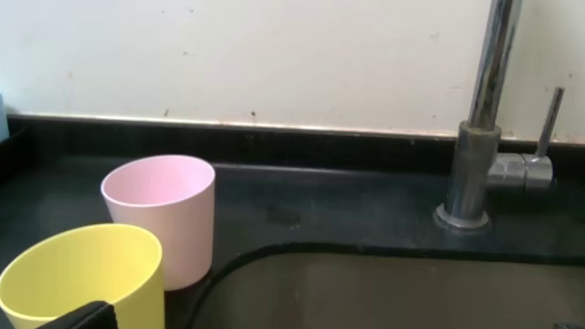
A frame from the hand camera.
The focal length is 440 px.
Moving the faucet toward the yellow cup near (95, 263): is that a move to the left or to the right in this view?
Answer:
left
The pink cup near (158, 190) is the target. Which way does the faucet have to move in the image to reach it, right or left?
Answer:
left
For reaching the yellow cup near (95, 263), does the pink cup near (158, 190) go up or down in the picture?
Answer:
down
